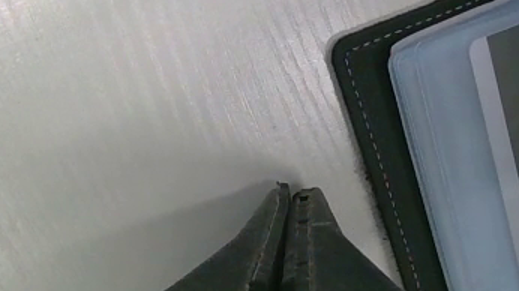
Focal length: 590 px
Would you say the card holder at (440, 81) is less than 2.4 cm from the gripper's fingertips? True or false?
False.
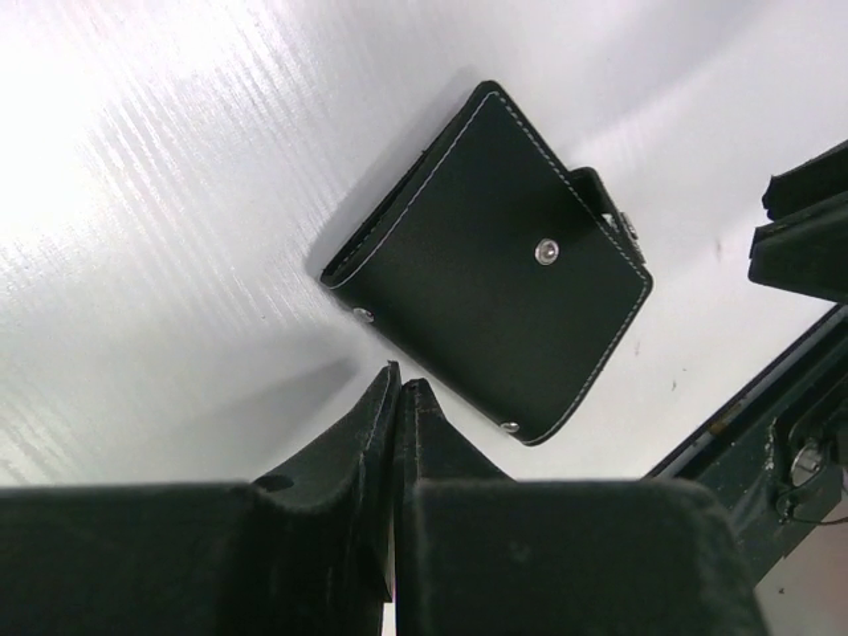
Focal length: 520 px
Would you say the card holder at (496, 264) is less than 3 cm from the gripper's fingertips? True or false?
False.
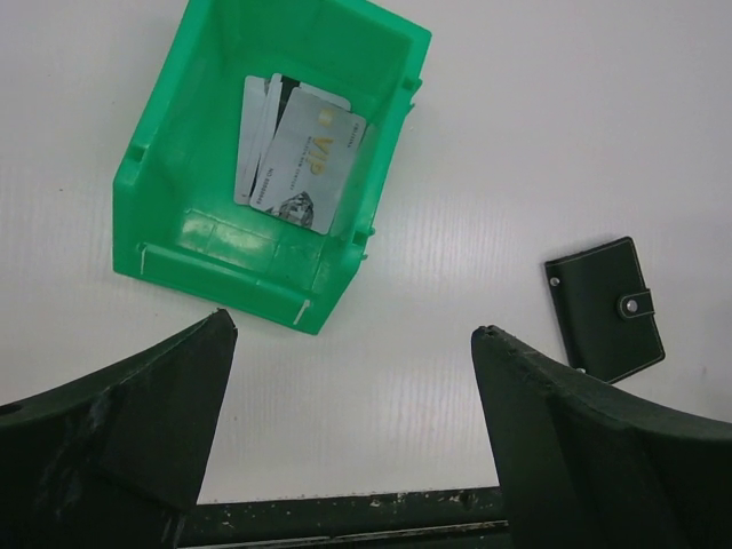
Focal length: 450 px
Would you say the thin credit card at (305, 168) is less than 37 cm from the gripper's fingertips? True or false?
True.
